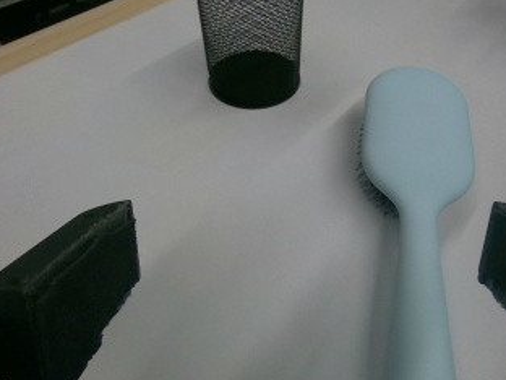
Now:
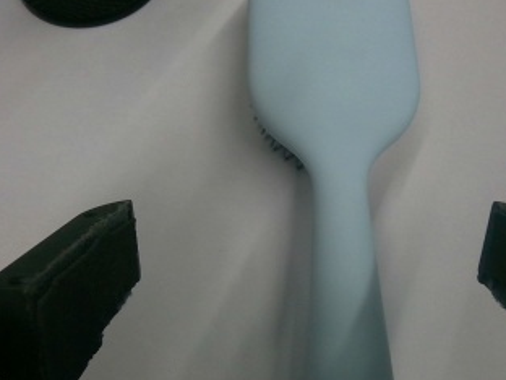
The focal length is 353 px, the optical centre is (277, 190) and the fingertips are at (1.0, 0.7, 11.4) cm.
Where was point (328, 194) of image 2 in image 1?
[412, 224]
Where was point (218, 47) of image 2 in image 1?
[334, 131]
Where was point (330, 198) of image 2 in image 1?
[413, 227]
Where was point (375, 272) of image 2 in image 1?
[442, 282]
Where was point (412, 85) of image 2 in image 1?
[471, 164]
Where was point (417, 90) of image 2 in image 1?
[474, 167]
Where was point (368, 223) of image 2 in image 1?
[437, 249]
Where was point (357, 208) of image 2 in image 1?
[431, 236]
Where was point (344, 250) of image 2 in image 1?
[422, 263]
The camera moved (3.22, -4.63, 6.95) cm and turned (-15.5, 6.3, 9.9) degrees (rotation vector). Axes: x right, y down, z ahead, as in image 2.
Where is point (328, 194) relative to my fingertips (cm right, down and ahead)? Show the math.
In image 1: (412, 224)
Lens distortion: small
With the camera's turn undone = (412, 224) rotated by (15.5, -6.3, -9.9) degrees = (367, 108)
Shift in y = 108 - 194 = -86 px
Pixels from centre = 108 - 190 = -82 px
Depth = (focal length * move down - pixels from centre * move ahead) / shift = (353 * (-4.63) - (-82) * 6.95) / (-86) = (-1634.39 - (-569.9)) / (-86) = -1064.49 / (-86) = 12.4 cm
Right of the camera = (x - centre x) * depth / focal length = (328 - 277) * 12.4 / 353 = 1.8 cm
Down from the camera = (y - centre y) * depth / focal length = (194 - 190) * 12.4 / 353 = 0.1 cm
Offset = (right, down, depth) - fingertips = (1.8, 0.1, 12.4) - (1.0, 0.7, 11.4) = (0.8, -0.6, 1.0) cm
Is that point where the fingertips would close? maybe
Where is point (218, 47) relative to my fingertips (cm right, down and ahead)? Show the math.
In image 1: (334, 131)
Lens distortion: small
With the camera's turn undone = (334, 131) rotated by (15.5, -6.3, -9.9) degrees = (277, 21)
Shift in x = 277 - 218 = 59 px
Pixels from centre = 277 - 277 = 0 px
Depth = (focal length * move right - pixels from centre * move ahead) / shift = (353 * 3.22 - 0 * 6.95) / 59 = (1136.66 - 0) / 59 = 1136.66 / 59 = 19.3 cm
Right of the camera = (x - centre x) * depth / focal length = (218 - 277) * 19.3 / 353 = -3.2 cm
Down from the camera = (y - centre y) * depth / focal length = (47 - 190) * 19.3 / 353 = -7.8 cm
Offset = (right, down, depth) - fingertips = (-3.2, -7.8, 19.3) - (1.0, 0.7, 11.4) = (-4.2, -8.5, 7.9) cm
Is that point where the fingertips would close? no
